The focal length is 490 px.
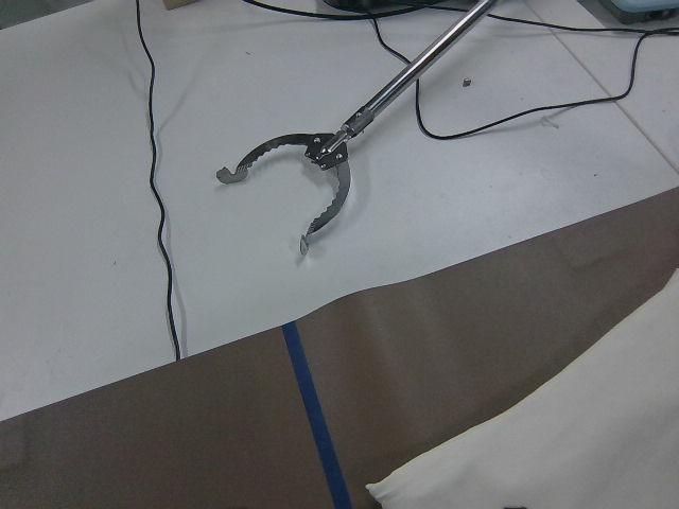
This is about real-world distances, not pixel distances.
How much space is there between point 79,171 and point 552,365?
55.7 centimetres

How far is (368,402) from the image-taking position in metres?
0.315

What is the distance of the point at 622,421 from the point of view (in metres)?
0.293

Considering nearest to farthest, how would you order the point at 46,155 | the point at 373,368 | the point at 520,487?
the point at 520,487 < the point at 373,368 < the point at 46,155

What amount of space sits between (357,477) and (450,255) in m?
0.246

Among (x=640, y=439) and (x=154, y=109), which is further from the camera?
(x=154, y=109)

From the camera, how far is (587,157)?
0.517 m

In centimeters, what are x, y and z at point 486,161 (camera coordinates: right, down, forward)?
(15.7, -10.3, 53.0)

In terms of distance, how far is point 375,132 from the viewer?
571 millimetres

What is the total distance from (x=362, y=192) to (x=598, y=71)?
32.0 cm

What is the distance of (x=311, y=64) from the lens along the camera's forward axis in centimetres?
64.2

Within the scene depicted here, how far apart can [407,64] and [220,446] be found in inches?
19.86

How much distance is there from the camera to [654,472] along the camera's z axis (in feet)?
0.909

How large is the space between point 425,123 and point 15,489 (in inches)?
19.69

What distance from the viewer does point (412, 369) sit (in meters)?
0.322

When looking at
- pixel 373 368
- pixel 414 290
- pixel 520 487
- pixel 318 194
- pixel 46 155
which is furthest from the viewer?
pixel 46 155

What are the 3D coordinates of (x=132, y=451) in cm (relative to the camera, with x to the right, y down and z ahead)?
(-13.4, 12.5, 31.8)

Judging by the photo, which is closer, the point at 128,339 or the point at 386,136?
the point at 128,339

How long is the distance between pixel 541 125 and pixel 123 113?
0.512 m

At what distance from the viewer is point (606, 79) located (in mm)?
570

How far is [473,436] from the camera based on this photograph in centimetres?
29.2

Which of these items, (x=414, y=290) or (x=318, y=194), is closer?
(x=414, y=290)

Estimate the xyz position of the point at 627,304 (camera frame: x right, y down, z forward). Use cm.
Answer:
(19.1, 3.2, 32.7)
